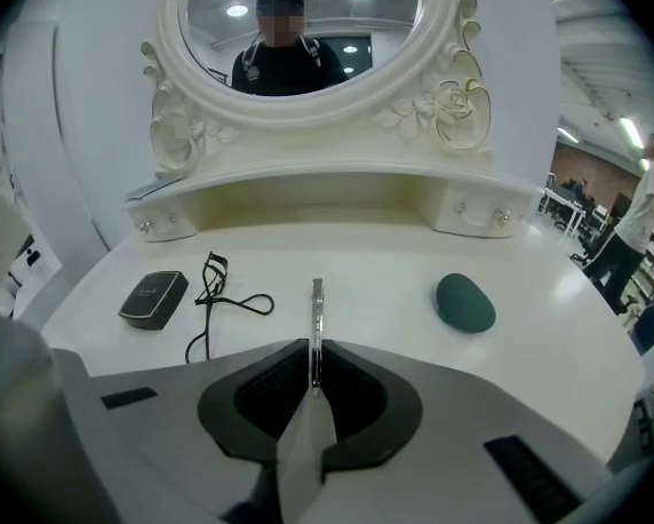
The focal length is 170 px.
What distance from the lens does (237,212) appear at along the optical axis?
0.315 meters

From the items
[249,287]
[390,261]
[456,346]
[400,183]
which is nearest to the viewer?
[456,346]

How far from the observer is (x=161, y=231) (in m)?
0.233

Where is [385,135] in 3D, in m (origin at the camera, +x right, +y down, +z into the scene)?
(0.099, -0.205, 0.237)

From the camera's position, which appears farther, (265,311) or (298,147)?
(298,147)

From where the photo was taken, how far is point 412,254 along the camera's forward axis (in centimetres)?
19.0

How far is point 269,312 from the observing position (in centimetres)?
13.7

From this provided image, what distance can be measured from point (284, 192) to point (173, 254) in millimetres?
221

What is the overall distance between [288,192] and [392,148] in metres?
0.202

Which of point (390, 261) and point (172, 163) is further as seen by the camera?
point (172, 163)

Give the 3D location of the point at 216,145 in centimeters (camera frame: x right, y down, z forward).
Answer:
(-20.6, -21.7, 25.0)

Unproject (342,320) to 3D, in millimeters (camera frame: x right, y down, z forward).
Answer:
(12, 46, 131)

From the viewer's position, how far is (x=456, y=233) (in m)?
0.214

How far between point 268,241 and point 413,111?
0.306 metres

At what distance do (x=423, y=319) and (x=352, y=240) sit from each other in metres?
0.125

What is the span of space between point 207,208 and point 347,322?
31.0 cm

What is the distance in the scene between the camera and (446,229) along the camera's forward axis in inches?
8.50

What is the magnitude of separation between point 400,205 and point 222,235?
0.313 metres

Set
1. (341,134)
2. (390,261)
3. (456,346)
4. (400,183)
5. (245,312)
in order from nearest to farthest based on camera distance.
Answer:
(456,346)
(245,312)
(390,261)
(341,134)
(400,183)

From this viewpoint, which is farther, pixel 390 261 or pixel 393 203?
pixel 393 203

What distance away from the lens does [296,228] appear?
25.0cm

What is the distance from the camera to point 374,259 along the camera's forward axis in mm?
187

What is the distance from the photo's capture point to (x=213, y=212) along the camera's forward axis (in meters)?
0.289
